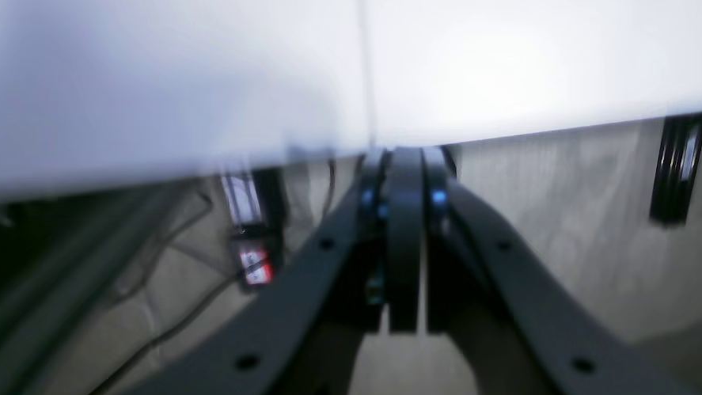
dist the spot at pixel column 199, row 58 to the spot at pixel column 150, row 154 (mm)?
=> 37 mm
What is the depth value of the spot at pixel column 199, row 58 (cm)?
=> 14.1 cm
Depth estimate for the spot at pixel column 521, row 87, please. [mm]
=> 151 mm
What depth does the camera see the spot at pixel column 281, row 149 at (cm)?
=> 15.5 cm
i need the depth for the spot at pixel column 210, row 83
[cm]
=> 14.5 cm
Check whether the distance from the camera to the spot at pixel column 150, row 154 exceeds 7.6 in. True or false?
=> false
